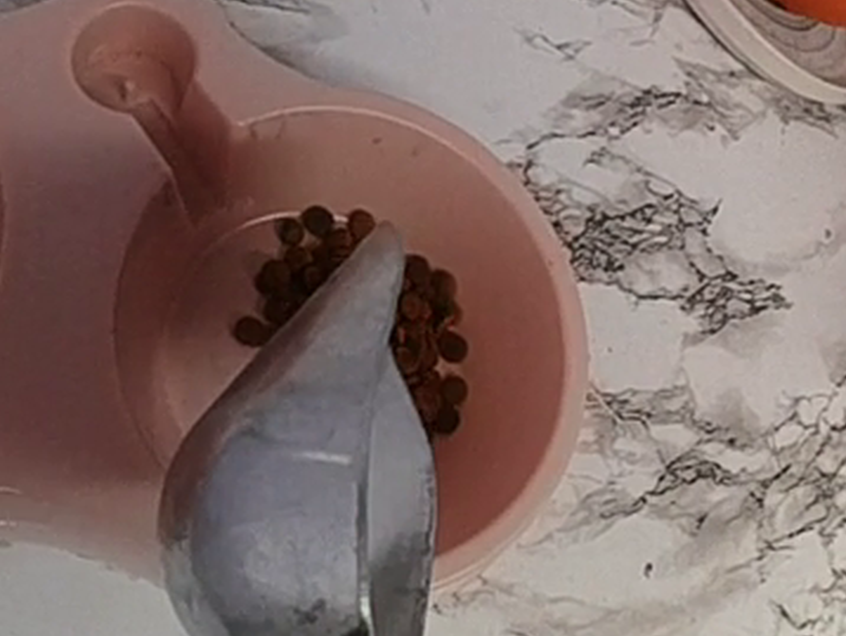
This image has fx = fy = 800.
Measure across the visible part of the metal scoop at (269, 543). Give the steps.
Actual span: about 3.9 cm
Endpoints: (161, 543), (433, 543)
Span in the image = 433 - 161 = 272 px
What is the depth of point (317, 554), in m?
0.096
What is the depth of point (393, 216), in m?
0.246
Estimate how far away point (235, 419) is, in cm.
10.9
